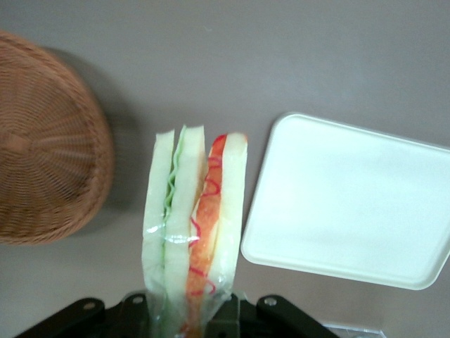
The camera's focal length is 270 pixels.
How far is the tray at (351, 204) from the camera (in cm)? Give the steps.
Real span ≈ 27.1 cm
Edges: (338, 277), (372, 131)
Span in pixels = √((372 - 338)² + (277 - 131)²) = 150 px
Depth = focal length · real span / span in pixels = 270 · 27.1 / 150 = 48.8 cm
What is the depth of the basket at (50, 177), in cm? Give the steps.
Real span ≈ 25.5 cm
Edges: (56, 59), (56, 239)
Span in pixels = 239 - 59 = 180 px
Depth = focal length · real span / span in pixels = 270 · 25.5 / 180 = 38.2 cm
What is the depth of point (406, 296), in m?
0.525
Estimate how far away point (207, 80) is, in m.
0.403
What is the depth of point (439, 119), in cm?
42.9
